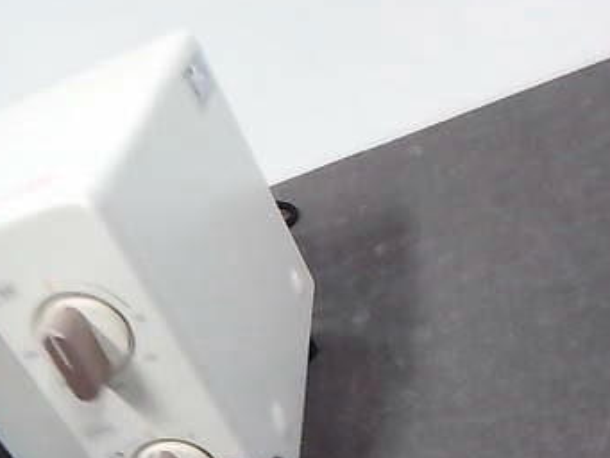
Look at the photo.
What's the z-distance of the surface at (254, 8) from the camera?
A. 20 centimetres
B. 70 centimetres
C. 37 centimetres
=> B.
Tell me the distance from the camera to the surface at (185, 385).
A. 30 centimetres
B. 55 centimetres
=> A.
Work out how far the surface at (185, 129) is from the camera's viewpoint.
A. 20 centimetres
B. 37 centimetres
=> B.
